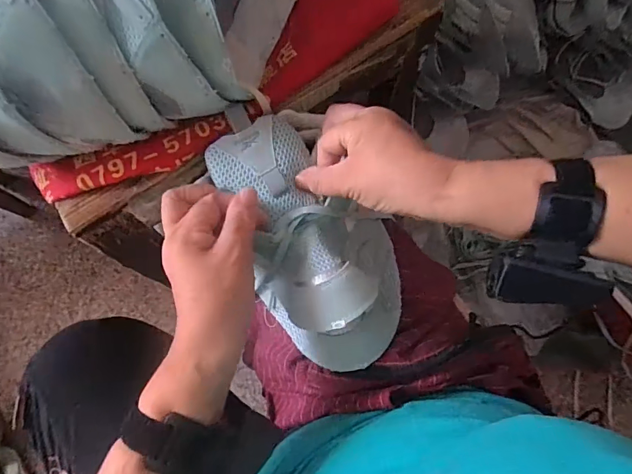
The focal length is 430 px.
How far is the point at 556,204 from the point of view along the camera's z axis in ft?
0.869

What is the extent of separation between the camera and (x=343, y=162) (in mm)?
324

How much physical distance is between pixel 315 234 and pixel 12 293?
760 millimetres

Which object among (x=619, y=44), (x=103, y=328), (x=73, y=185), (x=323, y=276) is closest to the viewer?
(x=323, y=276)

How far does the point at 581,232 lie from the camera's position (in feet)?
0.877

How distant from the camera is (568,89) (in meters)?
0.859

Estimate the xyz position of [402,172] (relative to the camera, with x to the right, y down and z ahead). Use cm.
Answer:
(5.9, -4.4, 29.6)

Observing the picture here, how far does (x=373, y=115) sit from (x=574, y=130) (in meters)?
0.717

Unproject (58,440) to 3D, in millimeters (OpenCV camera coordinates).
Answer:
(-232, 183, 378)

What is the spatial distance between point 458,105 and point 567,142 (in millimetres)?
257

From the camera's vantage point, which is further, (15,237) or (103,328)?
(15,237)

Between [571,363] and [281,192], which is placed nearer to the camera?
[281,192]

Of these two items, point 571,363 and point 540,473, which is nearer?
point 540,473

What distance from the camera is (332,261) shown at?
0.326 m

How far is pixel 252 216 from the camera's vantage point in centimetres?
32.0

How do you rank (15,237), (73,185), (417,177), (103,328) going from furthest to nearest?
(15,237)
(103,328)
(73,185)
(417,177)

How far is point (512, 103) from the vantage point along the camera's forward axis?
2.663 feet

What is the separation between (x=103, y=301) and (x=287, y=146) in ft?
2.060

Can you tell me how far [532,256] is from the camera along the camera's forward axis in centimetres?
28.5

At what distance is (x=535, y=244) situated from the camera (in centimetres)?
28.0

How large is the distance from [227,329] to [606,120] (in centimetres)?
92.0

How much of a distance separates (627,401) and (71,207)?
3.132 ft

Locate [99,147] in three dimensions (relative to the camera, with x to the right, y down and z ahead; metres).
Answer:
(-0.189, -0.078, 0.368)
